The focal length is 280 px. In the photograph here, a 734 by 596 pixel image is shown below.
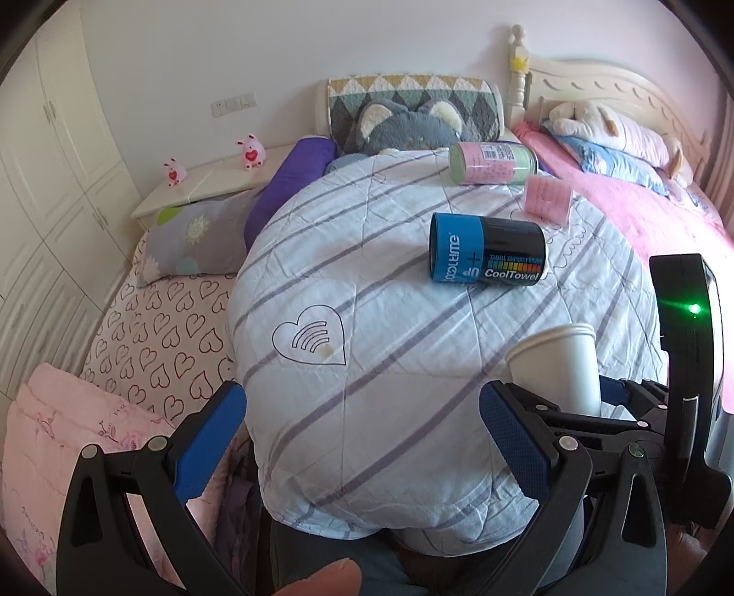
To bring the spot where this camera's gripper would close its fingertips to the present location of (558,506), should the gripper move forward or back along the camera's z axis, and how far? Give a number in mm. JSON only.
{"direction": "back", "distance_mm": 90}

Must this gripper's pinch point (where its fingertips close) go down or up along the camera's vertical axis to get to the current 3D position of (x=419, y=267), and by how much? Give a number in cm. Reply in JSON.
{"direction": "up", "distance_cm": 7.0}

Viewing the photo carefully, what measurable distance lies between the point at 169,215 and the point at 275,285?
3.588 ft

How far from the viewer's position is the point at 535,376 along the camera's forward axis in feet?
0.503

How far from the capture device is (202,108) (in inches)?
40.31

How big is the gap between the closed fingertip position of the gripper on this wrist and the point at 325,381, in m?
0.095

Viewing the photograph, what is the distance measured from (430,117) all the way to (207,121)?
3.659 ft

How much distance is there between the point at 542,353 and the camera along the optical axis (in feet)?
0.500

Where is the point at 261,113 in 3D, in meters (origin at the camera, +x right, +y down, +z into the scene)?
(-0.475, -0.905, 1.073)

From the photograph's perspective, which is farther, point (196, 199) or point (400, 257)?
point (196, 199)

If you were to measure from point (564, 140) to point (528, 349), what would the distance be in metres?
1.169

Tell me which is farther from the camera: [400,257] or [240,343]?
[400,257]

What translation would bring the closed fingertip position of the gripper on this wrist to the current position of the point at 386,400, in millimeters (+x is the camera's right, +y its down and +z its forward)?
(20, 39, 72)

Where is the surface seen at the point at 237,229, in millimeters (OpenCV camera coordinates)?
(-428, -250, 894)

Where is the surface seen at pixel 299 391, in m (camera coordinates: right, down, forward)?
(-0.049, 0.071, 0.214)

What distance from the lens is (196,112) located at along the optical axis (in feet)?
3.401

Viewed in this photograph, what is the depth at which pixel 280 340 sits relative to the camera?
0.801 ft

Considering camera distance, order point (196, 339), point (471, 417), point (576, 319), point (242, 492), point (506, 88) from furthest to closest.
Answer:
point (506, 88), point (196, 339), point (242, 492), point (576, 319), point (471, 417)

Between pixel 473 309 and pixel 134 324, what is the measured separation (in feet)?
3.897

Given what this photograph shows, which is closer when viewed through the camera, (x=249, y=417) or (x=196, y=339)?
(x=249, y=417)

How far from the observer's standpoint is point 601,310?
22.1 cm

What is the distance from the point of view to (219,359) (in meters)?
0.743

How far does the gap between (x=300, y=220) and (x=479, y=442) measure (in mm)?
324

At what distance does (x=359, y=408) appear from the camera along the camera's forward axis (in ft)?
0.658

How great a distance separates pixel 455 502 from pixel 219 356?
0.766 meters

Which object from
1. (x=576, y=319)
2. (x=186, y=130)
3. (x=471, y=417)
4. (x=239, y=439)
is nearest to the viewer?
(x=471, y=417)

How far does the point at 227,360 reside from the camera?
73.8 centimetres
